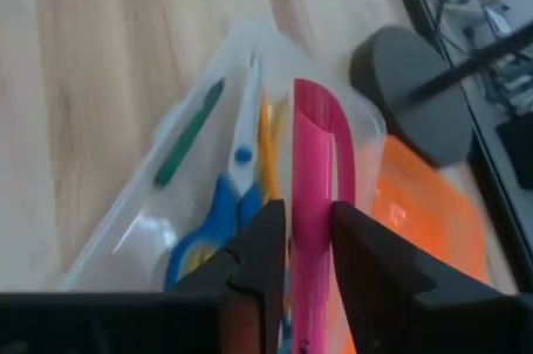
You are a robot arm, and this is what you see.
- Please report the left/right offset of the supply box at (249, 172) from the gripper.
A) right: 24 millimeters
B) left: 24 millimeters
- B
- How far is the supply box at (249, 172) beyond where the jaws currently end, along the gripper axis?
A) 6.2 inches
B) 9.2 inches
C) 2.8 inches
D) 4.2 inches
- D
